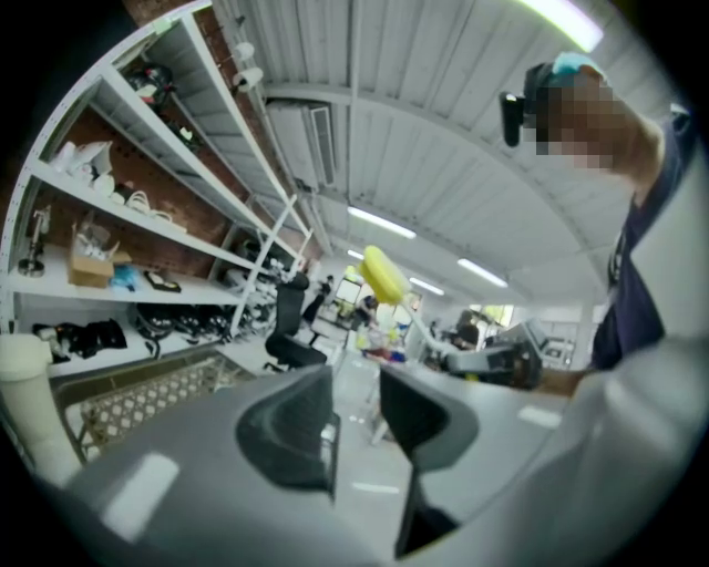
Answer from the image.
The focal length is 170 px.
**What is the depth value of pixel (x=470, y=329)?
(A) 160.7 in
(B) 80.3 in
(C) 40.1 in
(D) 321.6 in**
(B)

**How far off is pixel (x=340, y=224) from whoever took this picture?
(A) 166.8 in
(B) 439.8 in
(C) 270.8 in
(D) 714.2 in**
(A)

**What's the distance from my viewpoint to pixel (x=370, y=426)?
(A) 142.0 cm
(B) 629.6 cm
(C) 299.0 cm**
(A)

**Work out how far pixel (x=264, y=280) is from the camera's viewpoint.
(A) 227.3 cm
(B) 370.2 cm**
(A)

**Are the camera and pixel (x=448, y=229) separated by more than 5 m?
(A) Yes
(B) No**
(B)

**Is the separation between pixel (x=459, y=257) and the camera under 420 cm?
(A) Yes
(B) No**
(A)

